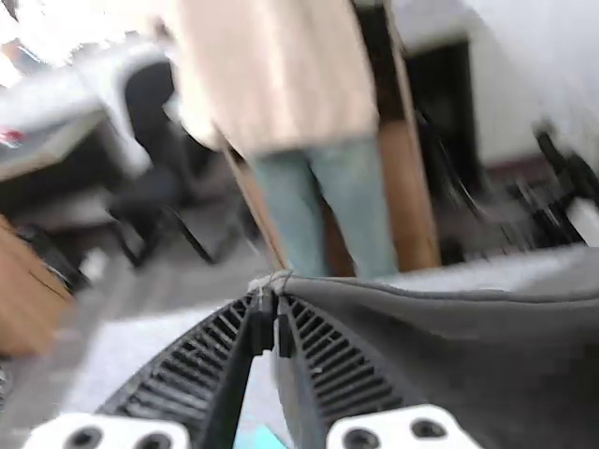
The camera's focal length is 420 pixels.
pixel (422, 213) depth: 1180 mm
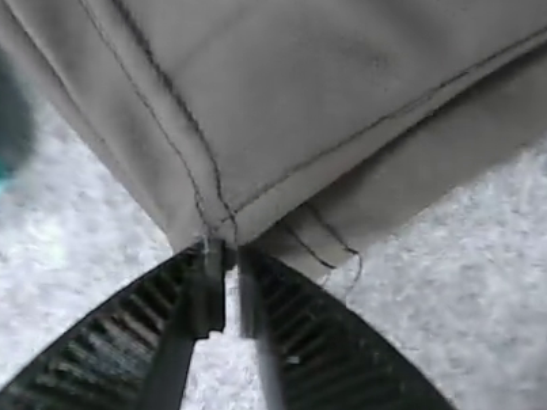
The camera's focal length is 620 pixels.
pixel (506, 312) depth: 150 mm
